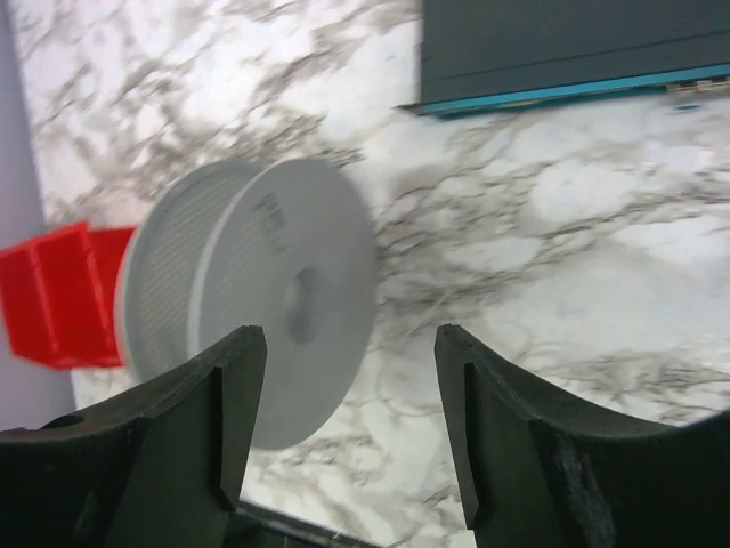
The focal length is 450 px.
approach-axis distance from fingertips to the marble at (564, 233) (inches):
6
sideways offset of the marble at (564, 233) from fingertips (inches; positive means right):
6
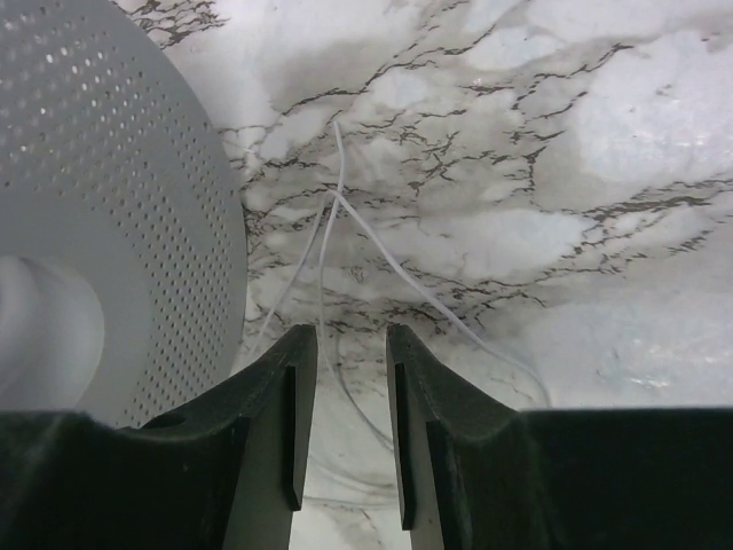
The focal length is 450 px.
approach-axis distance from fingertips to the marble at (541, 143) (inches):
2
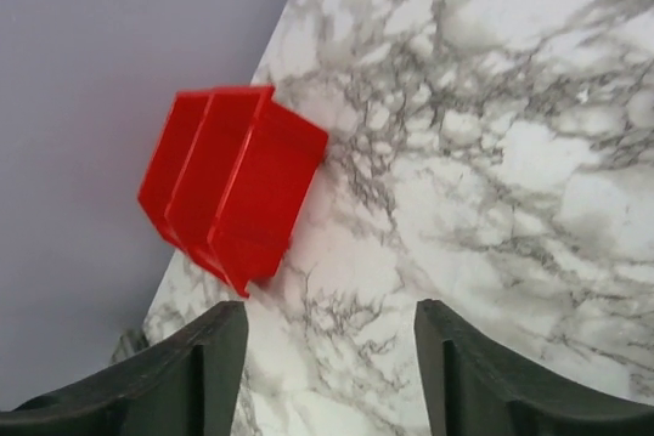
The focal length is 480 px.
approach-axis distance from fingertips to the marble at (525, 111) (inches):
7
